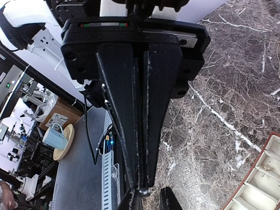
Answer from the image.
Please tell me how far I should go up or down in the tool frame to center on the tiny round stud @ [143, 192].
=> In end-effector coordinates, the vertical delta from the gripper's pointing axis to the tiny round stud @ [143, 192] is 1 centimetre up.
